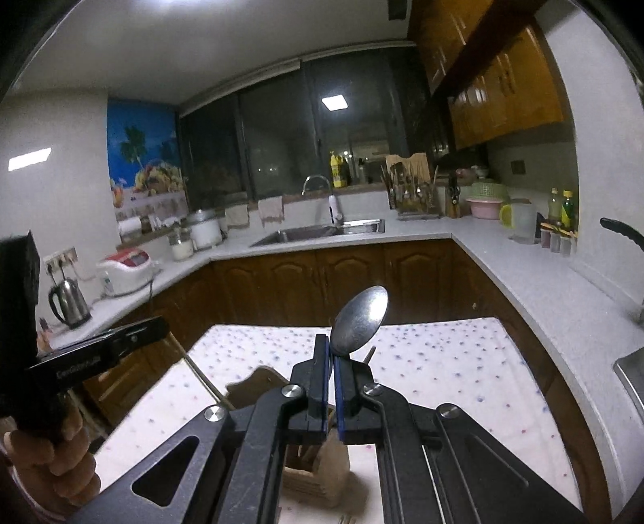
farther from camera: the dull metal spoon @ column 361, row 320 or the spot at column 257, row 304? -> The spot at column 257, row 304
What's the distance between the dull metal spoon @ column 361, row 320 and the spot at column 421, row 376, in cm? A rough figure will do. -> 37 centimeters
Depth reading at the spot at column 421, row 376, in cm? A rough figure will do. -> 39 centimeters
Need the closer of the spot at column 282, row 225 and the spot at column 444, row 246 to the camera. -> The spot at column 444, row 246
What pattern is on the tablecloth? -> The tablecloth is white with small scattered coloured marks.
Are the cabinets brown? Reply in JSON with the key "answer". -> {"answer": "yes"}
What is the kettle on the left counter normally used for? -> It is normally used for boiling water.
